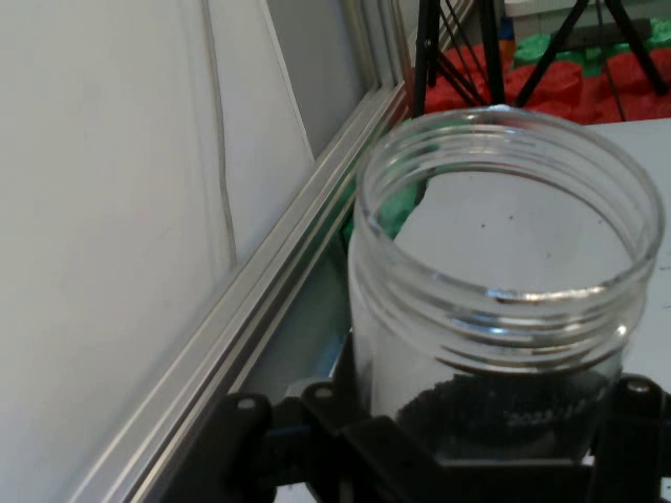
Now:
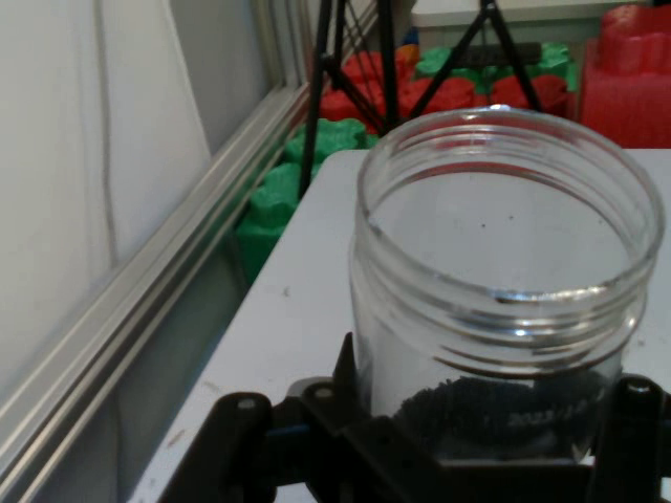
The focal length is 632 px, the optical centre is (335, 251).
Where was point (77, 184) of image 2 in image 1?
[196, 188]
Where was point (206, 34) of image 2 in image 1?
[305, 38]
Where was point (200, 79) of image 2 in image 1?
[302, 83]
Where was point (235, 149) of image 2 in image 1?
[338, 150]
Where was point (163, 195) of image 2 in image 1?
[273, 198]
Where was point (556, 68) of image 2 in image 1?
[667, 42]
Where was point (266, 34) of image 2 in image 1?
[361, 36]
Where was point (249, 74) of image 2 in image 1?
[345, 78]
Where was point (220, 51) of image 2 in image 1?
[319, 55]
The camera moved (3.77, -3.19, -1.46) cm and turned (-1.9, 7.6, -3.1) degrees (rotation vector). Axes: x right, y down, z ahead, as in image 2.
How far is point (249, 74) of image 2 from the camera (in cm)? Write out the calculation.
Same point in image 1: (345, 78)
Lens distortion: small
With the camera's turn undone = (345, 78) rotated by (1.9, -7.6, 3.1) degrees = (271, 53)
Disparity in x = 271 - 249 = 22 px
Pixels from centre = 271 - 335 = -64 px
Depth = (focal length × move right - pixels from centre × move ahead) / disparity = (632 × 3.77 - (-64) × (-1.46)) / 22 = (2382.64 - 93.44) / 22 = 2289.2 / 22 = 104.1 cm
